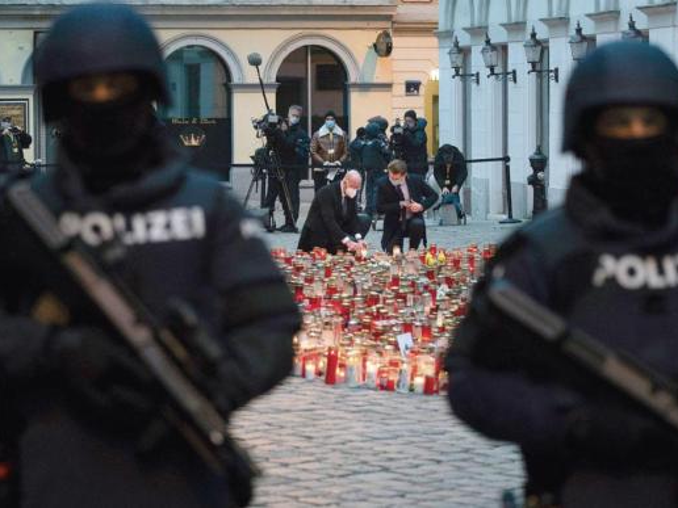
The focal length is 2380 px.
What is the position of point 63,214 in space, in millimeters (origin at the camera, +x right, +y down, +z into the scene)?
(-525, -75, 4544)

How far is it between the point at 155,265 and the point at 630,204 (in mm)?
901

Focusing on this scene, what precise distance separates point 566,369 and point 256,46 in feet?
172

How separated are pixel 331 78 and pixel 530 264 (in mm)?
52872

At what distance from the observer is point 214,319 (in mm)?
4526

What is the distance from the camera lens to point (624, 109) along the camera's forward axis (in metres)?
4.46

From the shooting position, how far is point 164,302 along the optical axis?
448cm

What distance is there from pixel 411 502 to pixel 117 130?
544cm

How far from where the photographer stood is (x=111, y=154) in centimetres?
449

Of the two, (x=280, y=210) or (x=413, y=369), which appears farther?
(x=280, y=210)

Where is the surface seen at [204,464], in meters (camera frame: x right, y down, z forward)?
(-0.25, 0.39, 4.44)

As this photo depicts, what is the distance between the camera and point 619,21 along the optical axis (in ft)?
106

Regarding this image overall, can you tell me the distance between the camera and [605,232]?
4.45 meters

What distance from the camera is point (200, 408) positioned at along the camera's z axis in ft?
13.9

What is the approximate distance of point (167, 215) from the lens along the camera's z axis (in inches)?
178

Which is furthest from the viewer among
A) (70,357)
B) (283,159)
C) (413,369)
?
(283,159)

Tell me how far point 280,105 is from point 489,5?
55.6ft

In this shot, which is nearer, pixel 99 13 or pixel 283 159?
pixel 99 13

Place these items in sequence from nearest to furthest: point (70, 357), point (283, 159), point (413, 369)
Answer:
point (70, 357) → point (413, 369) → point (283, 159)

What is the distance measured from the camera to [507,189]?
35854mm

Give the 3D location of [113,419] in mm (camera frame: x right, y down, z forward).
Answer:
(-411, 302, 4344)

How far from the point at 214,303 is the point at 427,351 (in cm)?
975

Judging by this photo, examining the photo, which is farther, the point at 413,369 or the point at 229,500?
the point at 413,369
